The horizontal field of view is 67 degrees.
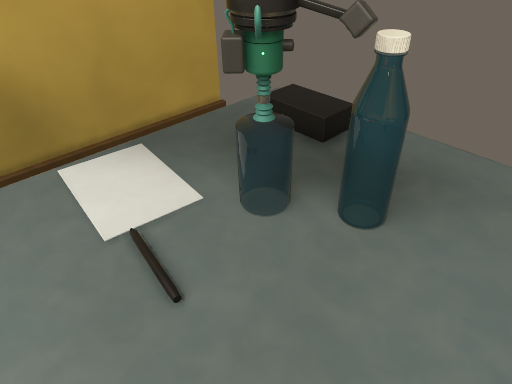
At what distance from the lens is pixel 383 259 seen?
0.46 m

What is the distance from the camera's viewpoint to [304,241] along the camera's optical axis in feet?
1.61

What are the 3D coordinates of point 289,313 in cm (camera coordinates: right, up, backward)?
(3.5, -12.8, -40.3)

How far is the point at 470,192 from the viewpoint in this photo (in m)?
0.57

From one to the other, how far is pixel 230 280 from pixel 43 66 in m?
1.70

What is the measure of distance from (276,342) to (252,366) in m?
0.03

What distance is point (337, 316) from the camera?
399 mm

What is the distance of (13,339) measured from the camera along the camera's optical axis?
15.10 inches

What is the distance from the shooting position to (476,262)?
0.46 meters

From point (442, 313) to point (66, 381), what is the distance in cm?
37.2

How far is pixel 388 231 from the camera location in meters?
0.51

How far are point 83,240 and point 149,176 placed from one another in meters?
0.16

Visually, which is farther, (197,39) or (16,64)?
(197,39)

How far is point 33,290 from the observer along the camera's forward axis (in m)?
0.43

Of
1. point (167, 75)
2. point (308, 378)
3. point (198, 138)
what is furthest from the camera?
point (167, 75)

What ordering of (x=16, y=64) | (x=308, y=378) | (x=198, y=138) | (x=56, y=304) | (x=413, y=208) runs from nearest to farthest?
1. (x=308, y=378)
2. (x=56, y=304)
3. (x=413, y=208)
4. (x=198, y=138)
5. (x=16, y=64)

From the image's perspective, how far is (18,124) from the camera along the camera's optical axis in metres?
1.74

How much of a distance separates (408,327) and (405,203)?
0.21m

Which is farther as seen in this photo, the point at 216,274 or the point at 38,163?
the point at 38,163

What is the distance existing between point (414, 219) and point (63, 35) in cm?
176.4

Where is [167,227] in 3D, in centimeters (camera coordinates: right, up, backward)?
(-12.0, -4.8, -52.0)

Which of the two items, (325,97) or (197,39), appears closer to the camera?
(325,97)

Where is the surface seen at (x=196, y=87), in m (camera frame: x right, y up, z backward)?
(-0.360, 0.632, -2.322)
